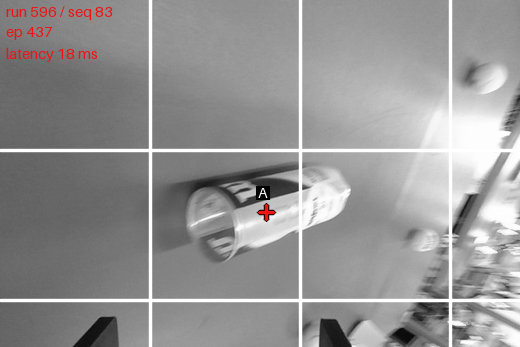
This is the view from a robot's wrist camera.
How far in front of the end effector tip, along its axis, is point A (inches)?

7.2

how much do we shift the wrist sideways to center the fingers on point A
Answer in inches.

1.4 to the right

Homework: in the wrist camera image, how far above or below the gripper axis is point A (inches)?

1.7 up

